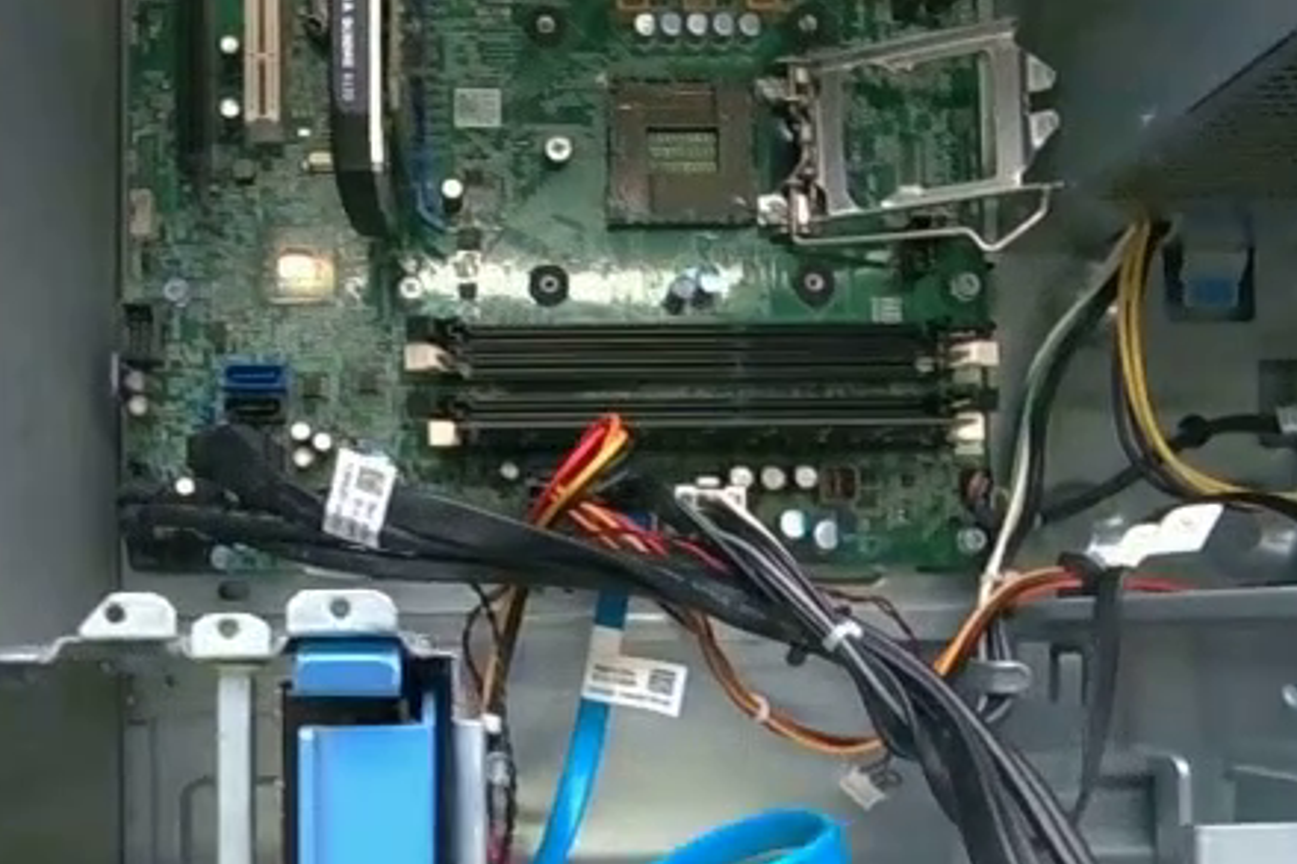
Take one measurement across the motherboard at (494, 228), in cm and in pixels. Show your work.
Actual span: about 23.2 cm
Edge pixels: (128, 228), (962, 228)
Span in pixels = 962 - 128 = 834 px
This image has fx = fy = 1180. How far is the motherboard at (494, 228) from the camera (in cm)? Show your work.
Depth = focal length * actual span / span in pixels = 1180 * 23.2 / 834 = 32.8 cm
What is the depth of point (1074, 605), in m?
0.278
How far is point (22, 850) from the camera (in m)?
0.259
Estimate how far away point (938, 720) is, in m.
0.258
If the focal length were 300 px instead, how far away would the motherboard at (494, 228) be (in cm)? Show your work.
Depth = focal length * actual span / span in pixels = 300 * 23.2 / 834 = 8.3 cm
